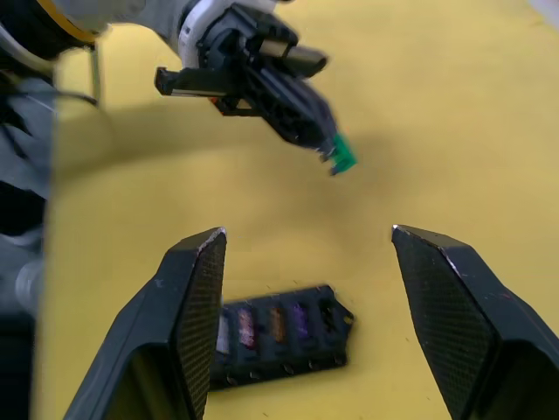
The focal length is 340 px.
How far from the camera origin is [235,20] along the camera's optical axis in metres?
0.197

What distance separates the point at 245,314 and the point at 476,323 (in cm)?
15.5

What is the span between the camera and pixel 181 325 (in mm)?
62

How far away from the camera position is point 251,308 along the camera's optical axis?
203 mm

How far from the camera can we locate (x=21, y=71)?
0.263 metres

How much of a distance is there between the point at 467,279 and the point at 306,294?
0.147m

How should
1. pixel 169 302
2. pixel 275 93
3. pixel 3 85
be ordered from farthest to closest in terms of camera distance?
pixel 3 85, pixel 275 93, pixel 169 302

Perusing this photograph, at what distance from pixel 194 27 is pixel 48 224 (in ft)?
0.637

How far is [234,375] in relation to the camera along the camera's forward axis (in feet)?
0.631

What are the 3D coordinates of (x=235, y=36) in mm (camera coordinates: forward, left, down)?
(197, 25, -97)

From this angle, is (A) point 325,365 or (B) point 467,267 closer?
(B) point 467,267

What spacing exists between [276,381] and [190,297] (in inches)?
6.54

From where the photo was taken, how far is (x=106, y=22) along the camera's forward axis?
24.5 centimetres

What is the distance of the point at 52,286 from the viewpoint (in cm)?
24.3

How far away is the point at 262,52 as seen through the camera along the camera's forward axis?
200 mm

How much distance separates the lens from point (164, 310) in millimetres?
63

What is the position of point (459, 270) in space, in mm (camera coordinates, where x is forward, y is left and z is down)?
(70, -37, 14)

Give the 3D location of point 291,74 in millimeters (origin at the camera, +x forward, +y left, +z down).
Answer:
(207, -7, -79)

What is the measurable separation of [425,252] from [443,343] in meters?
0.021

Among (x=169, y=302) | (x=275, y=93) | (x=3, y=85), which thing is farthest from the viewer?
(x=3, y=85)

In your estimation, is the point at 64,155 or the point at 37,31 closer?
the point at 37,31

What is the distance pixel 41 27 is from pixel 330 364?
0.293 meters
